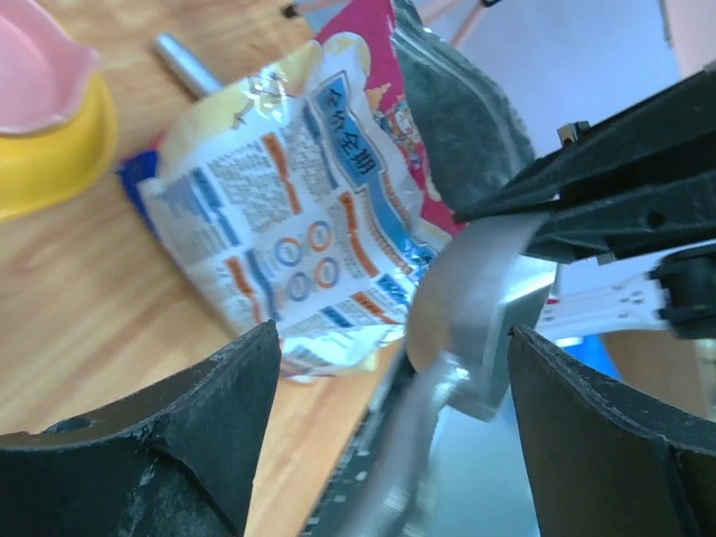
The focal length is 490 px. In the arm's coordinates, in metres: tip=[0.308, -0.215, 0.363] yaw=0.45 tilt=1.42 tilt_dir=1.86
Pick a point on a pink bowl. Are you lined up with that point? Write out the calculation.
Pink bowl: pixel (2, 67)
Where the gripper would land if lowered vertically: (62, 433)
Gap right in the image ≈ -0.123 m
Gap up in the image ≈ 0.263 m
Image right, in the arm's axes = (cos(yaw), sin(yaw)) = (cos(0.45), sin(0.45)) = (0.900, 0.435)
Image up, in the arm's axes = (-sin(yaw), cos(yaw)) = (-0.435, 0.900)
Move = gap right * image right + gap up * image up = -0.123 * (0.900, 0.435) + 0.263 * (-0.435, 0.900) = (-0.225, 0.183) m
New position = tip + move = (0.308, -0.215) + (-0.225, 0.183) = (0.083, -0.032) m
Length of the move = sqrt((-0.225)^2 + 0.183^2) = 0.290 m
Lined up (within 0.02 m)? 0.290 >= 0.02, so no
